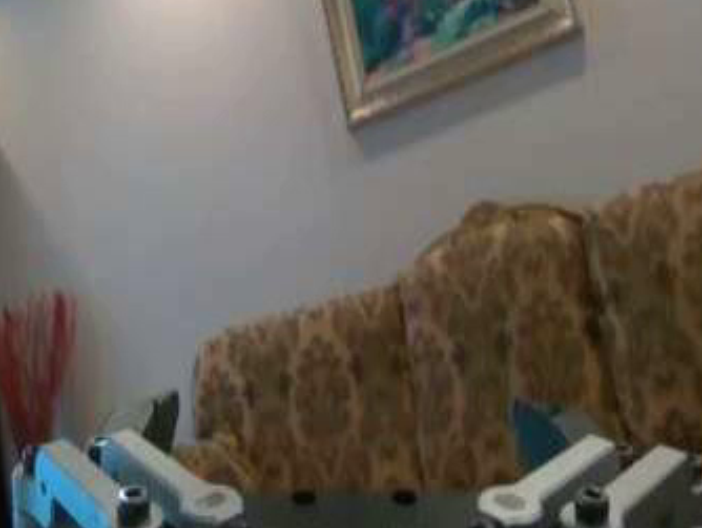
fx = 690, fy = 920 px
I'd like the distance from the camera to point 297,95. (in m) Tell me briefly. Point 297,95 is at a depth of 2.42m.
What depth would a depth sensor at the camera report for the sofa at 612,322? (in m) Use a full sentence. Judging by eye, the sofa at 612,322 is 1.82m from the camera.
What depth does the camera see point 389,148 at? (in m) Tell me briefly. Point 389,148 appears at a camera distance of 2.32m.
